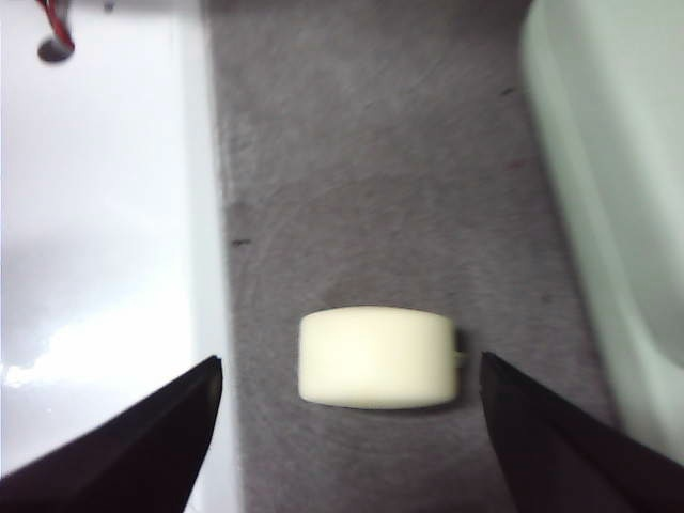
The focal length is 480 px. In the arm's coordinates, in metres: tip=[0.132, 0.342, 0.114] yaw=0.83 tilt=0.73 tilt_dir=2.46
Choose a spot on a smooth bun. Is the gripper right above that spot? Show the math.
Smooth bun: at (376, 355)
Where the gripper would land: (358, 387)
Error right in the picture ≈ 0.007 m
Error up in the picture ≈ 0.010 m
Picture right, in the arm's axes = (cos(yaw), sin(yaw)) = (cos(0.83), sin(0.83)) = (0.675, 0.738)
Picture up, in the arm's axes = (-sin(yaw), cos(yaw)) = (-0.738, 0.675)
Move = error right × picture right + error up × picture up = 0.007 × (0.675, 0.738) + 0.010 × (-0.738, 0.675) = (-0.003, 0.012) m
New position = tip + move = (0.132, 0.342) + (-0.003, 0.012) = (0.129, 0.354) m
Length of the move = √((-0.003)² + 0.012²) = 0.012 m
Lined up (within 0.02 m)? 0.012 < 0.02, so yes
